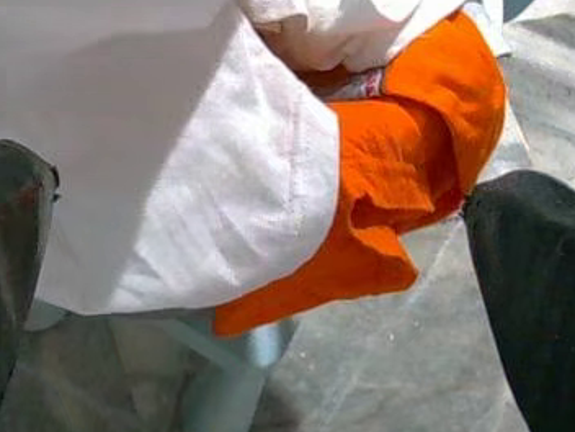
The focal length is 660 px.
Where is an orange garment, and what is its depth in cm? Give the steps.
Location: (417, 144)
Edge pixels: (311, 306), (471, 23)
Size in pixels = √((471 − 311)² + (306 − 23)²) = 325 px
Actual size ≈ 15.2 cm
Distance from the camera = focal length × actual size / size in pixels = 660 × 15.2 / 325 = 30.9 cm
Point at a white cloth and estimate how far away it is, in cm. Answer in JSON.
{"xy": [330, 5], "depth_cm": 31.7}
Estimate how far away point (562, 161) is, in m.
1.051
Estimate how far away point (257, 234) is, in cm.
25.3
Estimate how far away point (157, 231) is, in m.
0.250
